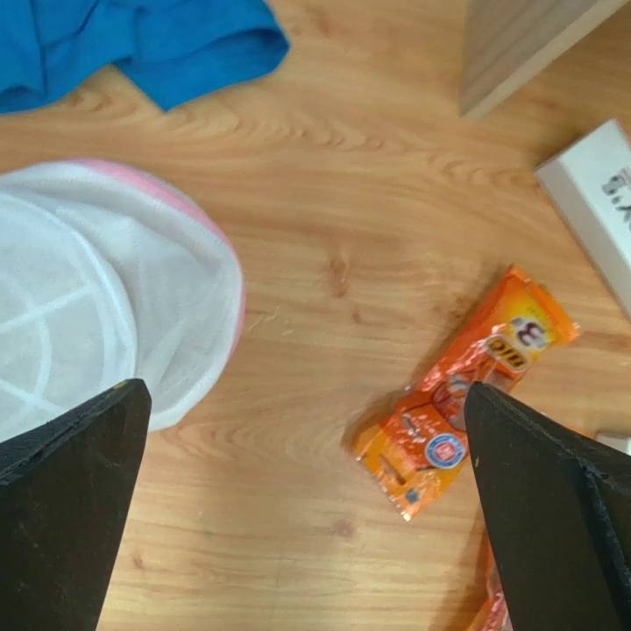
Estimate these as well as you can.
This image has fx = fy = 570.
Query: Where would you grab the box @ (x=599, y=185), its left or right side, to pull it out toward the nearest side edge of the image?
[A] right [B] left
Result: [A]
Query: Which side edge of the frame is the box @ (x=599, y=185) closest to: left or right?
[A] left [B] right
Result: [B]
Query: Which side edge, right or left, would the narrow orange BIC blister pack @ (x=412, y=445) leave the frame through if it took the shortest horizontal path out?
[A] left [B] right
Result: [B]
